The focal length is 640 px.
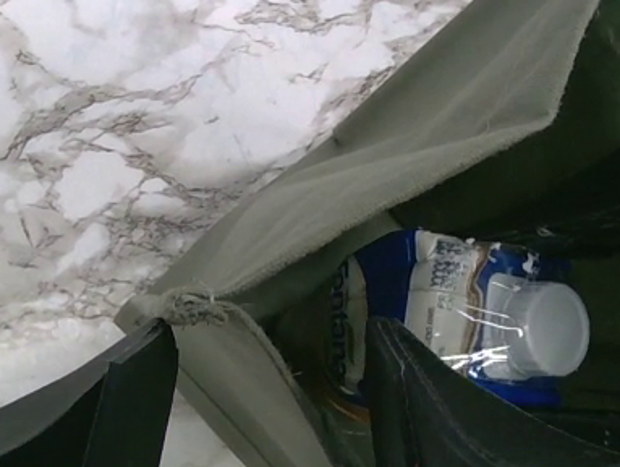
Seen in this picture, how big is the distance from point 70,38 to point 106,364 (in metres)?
0.381

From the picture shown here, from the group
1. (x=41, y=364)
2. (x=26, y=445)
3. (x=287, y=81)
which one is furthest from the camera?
(x=287, y=81)

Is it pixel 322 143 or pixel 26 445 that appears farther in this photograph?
pixel 322 143

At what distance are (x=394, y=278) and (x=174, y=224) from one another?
25.7cm

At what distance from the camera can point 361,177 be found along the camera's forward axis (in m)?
0.172

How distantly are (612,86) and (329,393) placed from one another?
15.9 centimetres

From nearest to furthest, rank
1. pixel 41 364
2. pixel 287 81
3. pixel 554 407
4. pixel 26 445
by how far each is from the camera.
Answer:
pixel 26 445 → pixel 554 407 → pixel 41 364 → pixel 287 81

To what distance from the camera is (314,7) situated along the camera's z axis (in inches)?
19.10

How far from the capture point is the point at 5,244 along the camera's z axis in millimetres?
401

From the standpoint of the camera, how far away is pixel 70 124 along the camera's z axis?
1.388 feet

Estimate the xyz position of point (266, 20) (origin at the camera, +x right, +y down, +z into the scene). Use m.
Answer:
(-0.033, -0.157, 0.473)

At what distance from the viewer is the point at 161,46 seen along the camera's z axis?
1.471ft

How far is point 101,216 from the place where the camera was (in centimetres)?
42.0

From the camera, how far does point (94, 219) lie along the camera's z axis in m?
0.418

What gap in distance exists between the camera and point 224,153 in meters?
0.449

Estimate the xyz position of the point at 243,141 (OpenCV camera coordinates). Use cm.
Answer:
(-4.7, -6.5, 45.4)

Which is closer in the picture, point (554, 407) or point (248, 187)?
point (554, 407)

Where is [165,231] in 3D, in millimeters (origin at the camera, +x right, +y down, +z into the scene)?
(-98, -2, 430)

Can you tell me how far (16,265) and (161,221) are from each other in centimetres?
9.5

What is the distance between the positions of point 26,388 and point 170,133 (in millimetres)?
191

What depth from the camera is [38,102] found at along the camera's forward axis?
1.377 ft

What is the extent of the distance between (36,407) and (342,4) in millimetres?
455

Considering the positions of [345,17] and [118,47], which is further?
[345,17]
